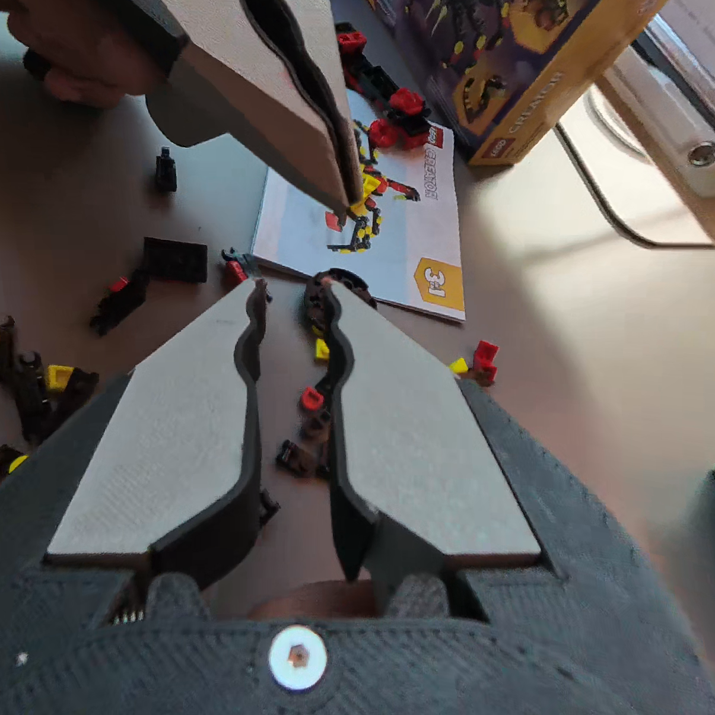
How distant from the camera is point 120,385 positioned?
87 mm

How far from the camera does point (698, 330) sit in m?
0.31

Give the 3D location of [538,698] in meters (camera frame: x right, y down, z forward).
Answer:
(0.017, 0.033, 0.052)

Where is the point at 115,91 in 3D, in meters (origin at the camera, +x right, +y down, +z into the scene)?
(-0.102, -0.111, 0.182)

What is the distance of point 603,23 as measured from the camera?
8.70 inches

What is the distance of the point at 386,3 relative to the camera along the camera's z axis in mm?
306

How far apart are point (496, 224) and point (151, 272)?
0.19m

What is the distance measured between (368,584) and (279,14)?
0.17 m

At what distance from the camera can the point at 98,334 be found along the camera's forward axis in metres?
0.15

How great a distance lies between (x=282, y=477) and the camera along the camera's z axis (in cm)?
16.5

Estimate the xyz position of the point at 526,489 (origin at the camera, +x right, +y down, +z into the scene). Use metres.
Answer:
(0.025, 0.020, 0.078)

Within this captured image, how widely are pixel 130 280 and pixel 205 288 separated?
28mm

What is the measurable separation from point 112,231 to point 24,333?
0.05 metres

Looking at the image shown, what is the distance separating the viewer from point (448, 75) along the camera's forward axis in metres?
0.28

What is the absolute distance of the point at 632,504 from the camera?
0.23 m

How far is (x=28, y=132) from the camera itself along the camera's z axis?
0.17 m
